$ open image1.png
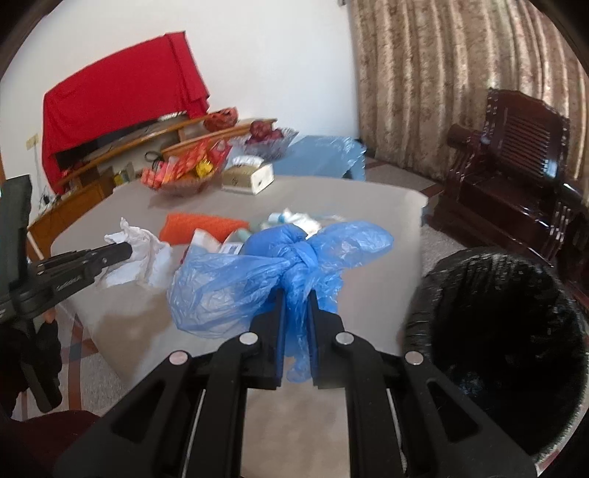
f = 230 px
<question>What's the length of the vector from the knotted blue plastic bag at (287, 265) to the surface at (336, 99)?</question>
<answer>2.549 metres</answer>
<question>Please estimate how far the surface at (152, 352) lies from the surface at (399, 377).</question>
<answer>0.291 metres</answer>
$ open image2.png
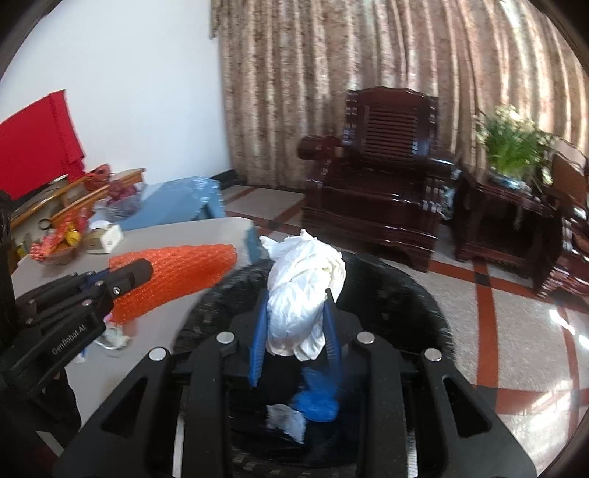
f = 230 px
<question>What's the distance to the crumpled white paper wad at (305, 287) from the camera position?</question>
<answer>0.109 metres</answer>
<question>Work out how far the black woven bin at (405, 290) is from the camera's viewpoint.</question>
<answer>0.290 metres</answer>
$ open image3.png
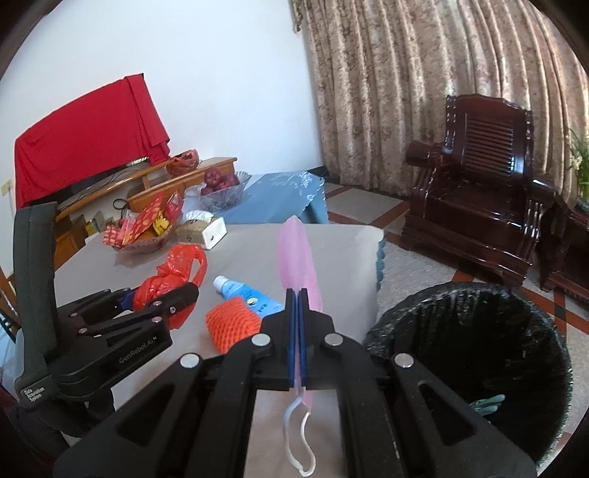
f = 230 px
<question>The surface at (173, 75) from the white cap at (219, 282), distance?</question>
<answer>1.903 metres</answer>
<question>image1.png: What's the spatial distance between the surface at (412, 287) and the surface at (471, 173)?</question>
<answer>1.156 metres</answer>
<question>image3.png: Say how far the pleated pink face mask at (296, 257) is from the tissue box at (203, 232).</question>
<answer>0.445 metres</answer>
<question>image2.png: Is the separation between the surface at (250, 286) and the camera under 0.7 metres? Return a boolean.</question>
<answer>true</answer>
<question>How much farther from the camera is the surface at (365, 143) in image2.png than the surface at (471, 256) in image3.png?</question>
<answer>0.628 metres</answer>
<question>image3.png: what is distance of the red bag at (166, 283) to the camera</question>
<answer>0.167 metres</answer>
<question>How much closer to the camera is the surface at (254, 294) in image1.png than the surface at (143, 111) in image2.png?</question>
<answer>1.338 metres</answer>
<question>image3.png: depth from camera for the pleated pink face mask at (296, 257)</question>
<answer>0.141 metres</answer>
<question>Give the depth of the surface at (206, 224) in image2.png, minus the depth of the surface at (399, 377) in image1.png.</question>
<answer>0.512 metres</answer>
